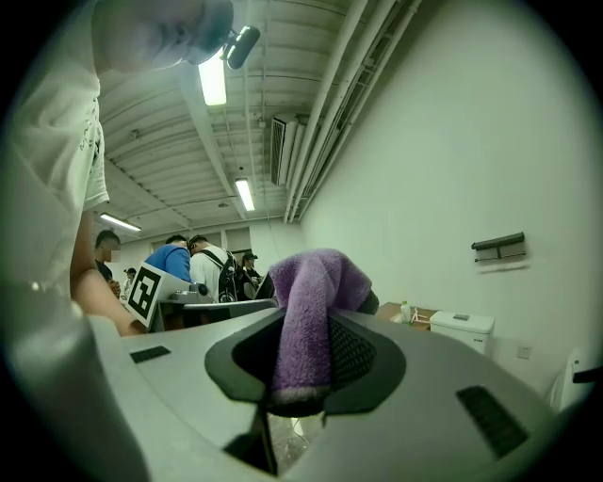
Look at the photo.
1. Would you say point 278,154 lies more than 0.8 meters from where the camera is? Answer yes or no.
Yes.
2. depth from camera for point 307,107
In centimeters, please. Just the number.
131.6
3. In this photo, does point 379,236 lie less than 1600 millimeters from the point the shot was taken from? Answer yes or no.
Yes.
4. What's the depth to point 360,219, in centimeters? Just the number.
152.8
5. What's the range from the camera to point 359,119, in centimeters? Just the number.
115.2
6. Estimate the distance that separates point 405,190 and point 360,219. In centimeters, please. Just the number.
64.7
